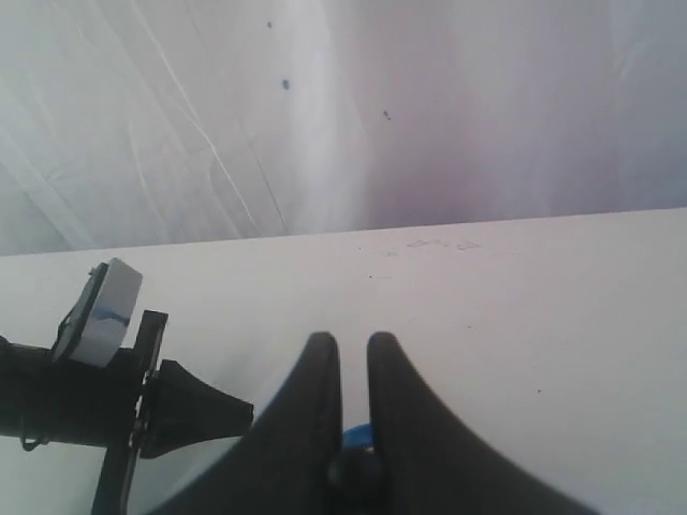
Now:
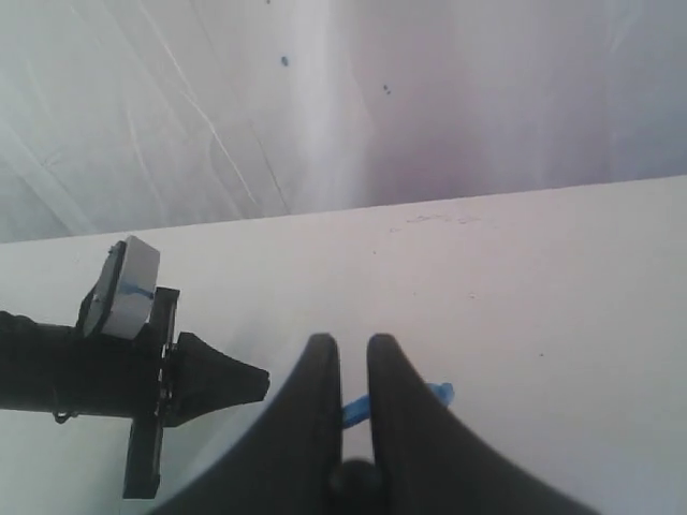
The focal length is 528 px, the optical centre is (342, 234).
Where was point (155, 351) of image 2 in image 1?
[134, 378]
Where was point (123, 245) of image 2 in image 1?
[105, 267]
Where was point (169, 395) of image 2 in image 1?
[144, 425]
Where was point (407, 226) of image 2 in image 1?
[403, 253]
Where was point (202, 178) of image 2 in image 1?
[202, 198]
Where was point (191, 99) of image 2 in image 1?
[192, 119]
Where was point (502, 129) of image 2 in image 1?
[504, 156]
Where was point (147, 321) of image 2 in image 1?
[127, 346]
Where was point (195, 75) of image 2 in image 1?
[197, 96]
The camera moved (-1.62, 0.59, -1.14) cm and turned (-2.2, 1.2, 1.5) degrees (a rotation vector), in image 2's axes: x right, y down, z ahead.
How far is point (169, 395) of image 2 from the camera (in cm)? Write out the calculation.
In image 1: (144, 425)
Lens distortion: small
With the camera's turn undone = (144, 425) rotated by (2.2, -1.2, -1.5) degrees = (139, 409)
Disparity in x = 139 - 169 = -30 px
Pixels from centre = 139 - 342 = -203 px
Depth = (focal length * move right - pixels from centre * move ahead) / disparity = (528 * (-1.62) - (-203) * (-1.14)) / (-30) = (-855.36 - 231.42) / (-30) = -1086.78 / (-30) = 36.2 cm
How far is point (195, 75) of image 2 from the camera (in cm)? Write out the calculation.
In image 1: (197, 96)
Lens distortion: small
With the camera's turn undone = (197, 96) rotated by (2.2, -1.2, -1.5) degrees = (179, 77)
Disparity in x = 179 - 195 = -16 px
Pixels from centre = 179 - 342 = -163 px
Depth = (focal length * move right - pixels from centre * move ahead) / disparity = (528 * (-1.62) - (-163) * (-1.14)) / (-16) = (-855.36 - 185.82) / (-16) = -1041.18 / (-16) = 65.1 cm
